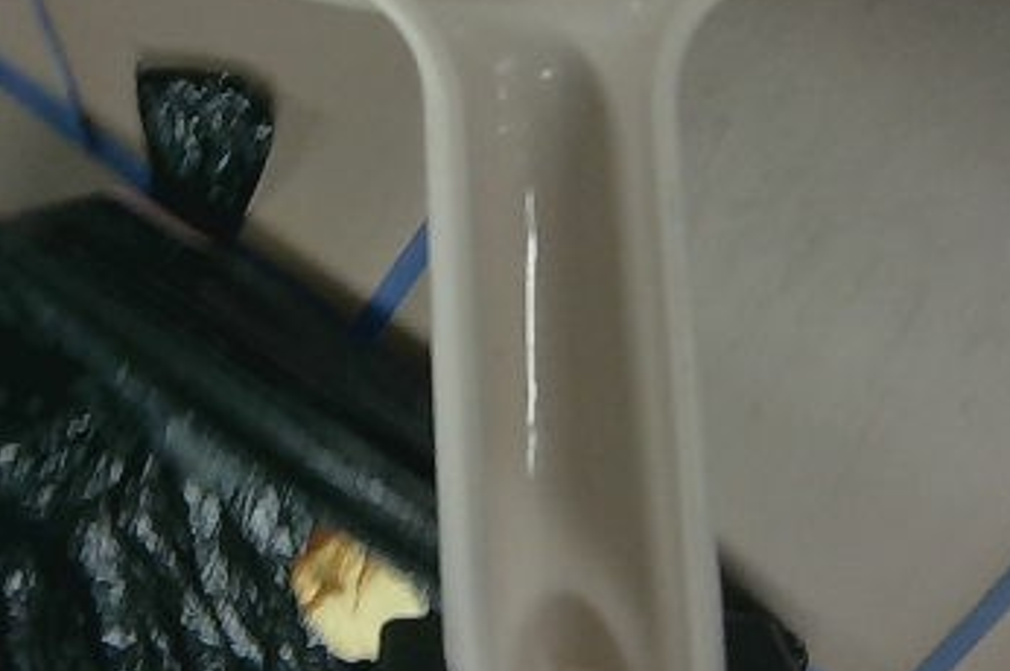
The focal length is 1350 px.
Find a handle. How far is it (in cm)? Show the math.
Position in the image: (576, 549)
Edges: (440, 470), (699, 452)
Size in the image = √((699 − 440)² + (470 − 452)²) = 260 px
Physical size ≈ 2.8 cm
Depth = focal length × physical size ÷ size in the image = 1350 × 2.8 ÷ 260 = 14.5 cm
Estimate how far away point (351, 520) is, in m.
0.403
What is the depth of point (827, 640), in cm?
48.3
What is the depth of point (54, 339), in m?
0.394
